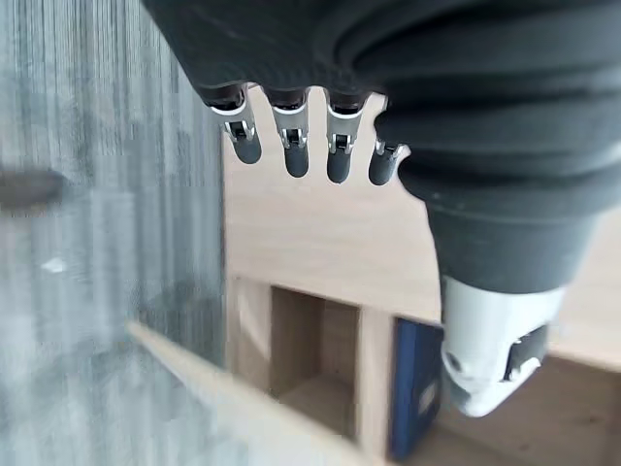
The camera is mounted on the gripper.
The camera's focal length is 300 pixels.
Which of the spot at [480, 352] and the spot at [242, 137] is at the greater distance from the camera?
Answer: The spot at [242, 137]
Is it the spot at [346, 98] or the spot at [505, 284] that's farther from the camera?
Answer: The spot at [346, 98]
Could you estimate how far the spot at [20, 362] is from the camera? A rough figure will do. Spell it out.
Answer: Fifty-two centimetres
